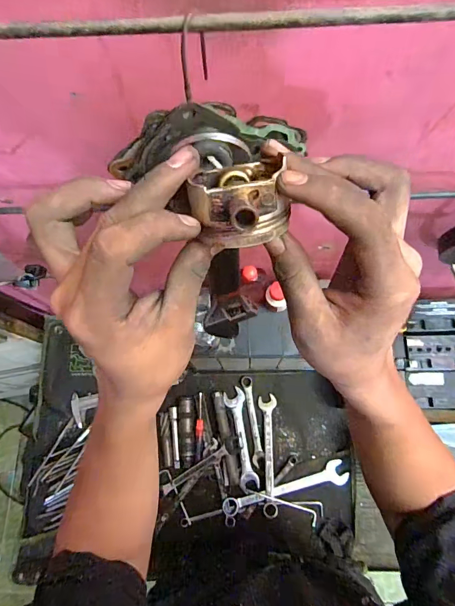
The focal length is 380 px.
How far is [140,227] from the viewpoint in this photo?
0.173 meters

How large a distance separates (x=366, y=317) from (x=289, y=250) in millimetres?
55

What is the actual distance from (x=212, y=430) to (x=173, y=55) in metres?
0.660

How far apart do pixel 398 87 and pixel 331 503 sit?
2.284 feet

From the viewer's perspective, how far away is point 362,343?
21.8cm

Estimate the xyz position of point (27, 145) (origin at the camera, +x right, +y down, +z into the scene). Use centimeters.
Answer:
(-18.7, -14.7, 35.7)

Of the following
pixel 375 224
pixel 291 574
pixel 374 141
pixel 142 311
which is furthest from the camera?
pixel 291 574

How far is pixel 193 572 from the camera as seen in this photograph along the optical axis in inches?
27.02

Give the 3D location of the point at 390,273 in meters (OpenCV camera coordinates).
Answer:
(0.081, -0.015, 0.189)

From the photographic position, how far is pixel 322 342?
0.730 feet

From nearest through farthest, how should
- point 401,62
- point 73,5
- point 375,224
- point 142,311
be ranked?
point 375,224 < point 142,311 < point 73,5 < point 401,62

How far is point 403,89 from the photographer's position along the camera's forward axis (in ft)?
0.972

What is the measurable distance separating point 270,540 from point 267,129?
706 millimetres

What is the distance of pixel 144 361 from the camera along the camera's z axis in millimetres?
216

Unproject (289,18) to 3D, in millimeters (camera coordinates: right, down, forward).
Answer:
(31, -144, 193)

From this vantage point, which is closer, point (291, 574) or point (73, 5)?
point (73, 5)

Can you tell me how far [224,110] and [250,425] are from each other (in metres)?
0.641

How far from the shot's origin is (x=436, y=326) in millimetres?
706

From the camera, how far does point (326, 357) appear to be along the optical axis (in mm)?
228

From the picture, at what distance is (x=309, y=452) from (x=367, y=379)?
57.0cm

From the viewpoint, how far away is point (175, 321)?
0.216 meters

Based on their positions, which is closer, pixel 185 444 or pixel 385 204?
pixel 385 204

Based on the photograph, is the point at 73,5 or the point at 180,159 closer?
the point at 180,159
